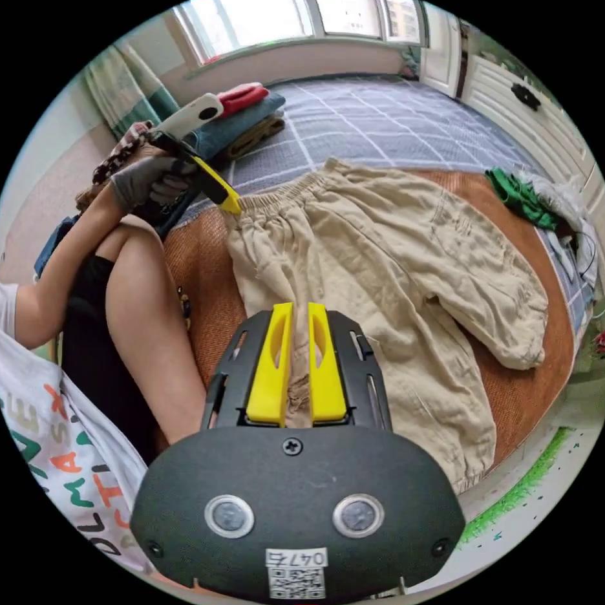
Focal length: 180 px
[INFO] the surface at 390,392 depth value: 0.19 m
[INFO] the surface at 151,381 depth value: 0.18 m
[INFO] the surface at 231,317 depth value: 0.26 m
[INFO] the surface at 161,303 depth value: 0.22 m
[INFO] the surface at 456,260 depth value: 0.24 m
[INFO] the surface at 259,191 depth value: 0.33 m
